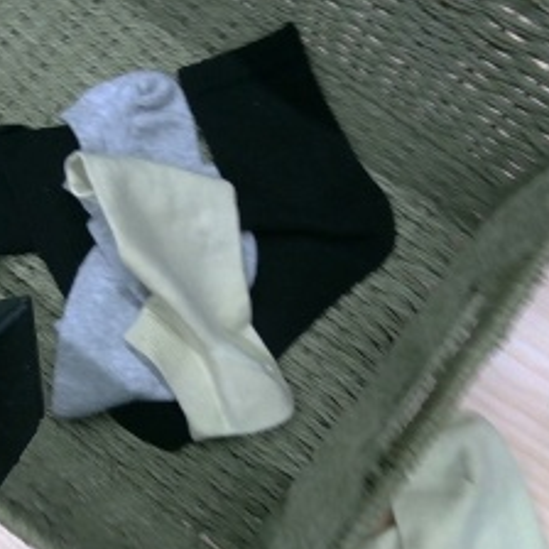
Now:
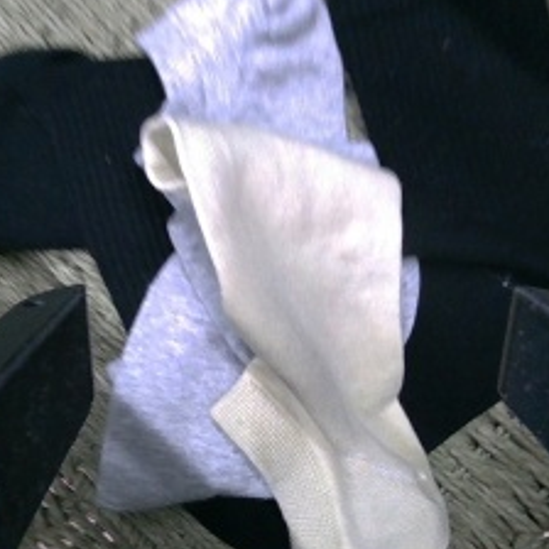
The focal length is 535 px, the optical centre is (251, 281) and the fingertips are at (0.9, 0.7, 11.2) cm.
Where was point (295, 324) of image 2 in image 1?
[173, 275]
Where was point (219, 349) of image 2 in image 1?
[126, 297]
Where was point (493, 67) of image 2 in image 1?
[286, 114]
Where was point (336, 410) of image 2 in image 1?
[206, 327]
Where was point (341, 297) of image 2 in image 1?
[202, 258]
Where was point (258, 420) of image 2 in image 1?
[155, 336]
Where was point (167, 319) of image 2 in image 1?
[92, 281]
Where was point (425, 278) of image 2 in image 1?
[259, 243]
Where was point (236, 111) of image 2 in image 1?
[127, 153]
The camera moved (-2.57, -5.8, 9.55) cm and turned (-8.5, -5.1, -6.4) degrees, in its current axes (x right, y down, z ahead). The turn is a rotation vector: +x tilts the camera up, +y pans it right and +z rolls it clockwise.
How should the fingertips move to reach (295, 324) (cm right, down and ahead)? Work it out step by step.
Same point in image 1: (173, 275)
Lens distortion: small
With the camera's turn undone = (173, 275) rotated by (8.5, 5.1, 6.4) degrees = (226, 189)
Shift in y = 189 - 324 = -135 px
Pixels from centre = 189 - 281 = -92 px
Depth = (focal length · move down - pixels from centre · move ahead) / shift = (535 · (-5.8) - (-92) · 9.55) / (-135) = (-3103 - (-878.6)) / (-135) = -2224.4 / (-135) = 16.5 cm
Right of the camera = (x - centre x) · depth / focal length = (295 - 251) · 16.5 / 535 = 1.4 cm
Down from the camera = (y - centre y) · depth / focal length = (324 - 281) · 16.5 / 535 = 1.3 cm
From the fingertips = (right, down, depth) - fingertips = (1.4, 1.3, 16.5) - (0.9, 0.7, 11.2) = (0.5, 0.6, 5.3) cm
Would the fingertips close on that exact spot? no
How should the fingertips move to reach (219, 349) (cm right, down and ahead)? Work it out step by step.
Same point in image 1: (126, 297)
Lens distortion: small
With the camera's turn undone = (126, 297) rotated by (8.5, 5.1, 6.4) degrees = (178, 207)
Shift in y = 207 - 349 = -142 px
Pixels from centre = 207 - 281 = -74 px
Depth = (focal length · move down - pixels from centre · move ahead) / shift = (535 · (-5.8) - (-74) · 9.55) / (-142) = (-3103 - (-706.7)) / (-142) = -2396.3 / (-142) = 16.9 cm
Right of the camera = (x - centre x) · depth / focal length = (219 - 251) · 16.9 / 535 = -1.0 cm
Down from the camera = (y - centre y) · depth / focal length = (349 - 281) · 16.9 / 535 = 2.1 cm
From the fingertips = (right, down, depth) - fingertips = (-1.0, 2.1, 16.9) - (0.9, 0.7, 11.2) = (-1.9, 1.4, 5.7) cm
Would the fingertips close on that exact spot? no
